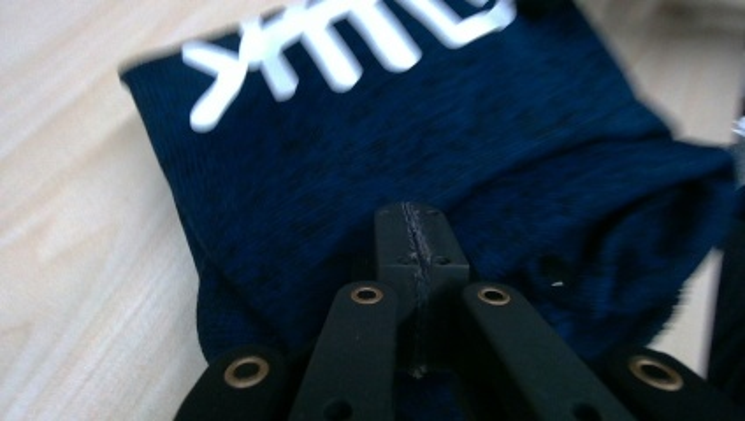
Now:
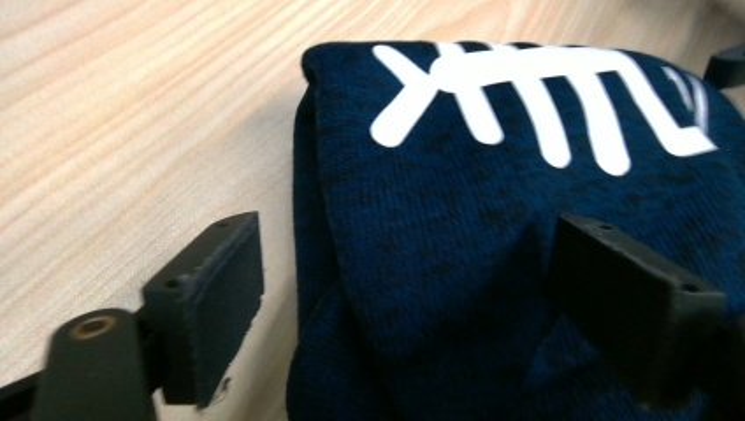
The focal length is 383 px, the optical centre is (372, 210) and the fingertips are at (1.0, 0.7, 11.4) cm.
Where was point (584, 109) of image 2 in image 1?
[368, 32]
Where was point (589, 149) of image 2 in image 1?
[376, 61]
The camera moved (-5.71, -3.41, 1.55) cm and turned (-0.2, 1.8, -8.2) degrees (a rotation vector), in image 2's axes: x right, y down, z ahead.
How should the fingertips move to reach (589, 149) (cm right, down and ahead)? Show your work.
Match in image 1: (376, 61)
Lens distortion: small
With the camera's turn undone = (376, 61) rotated by (0.2, -1.8, 8.2) degrees = (385, 61)
Disparity in x = 385 − 589 = -204 px
Pixels from centre = 385 − 372 = 13 px
Depth = (focal length × move right − pixels from centre × move ahead) / disparity = (383 × (-5.71) − 13 × 1.55) / (-204) = (-2186.93 − 20.15) / (-204) = -2207.08 / (-204) = 10.8 cm
Right of the camera = (x − centre x) × depth / focal length = (589 − 372) × 10.8 / 383 = 6.1 cm
Down from the camera = (y − centre y) × depth / focal length = (149 − 210) × 10.8 / 383 = -1.7 cm
From the fingertips = (right, down, depth) − fingertips = (6.1, -1.7, 10.8) − (1.0, 0.7, 11.4) = (5.1, -2.4, -0.6) cm
Between the fingers? no
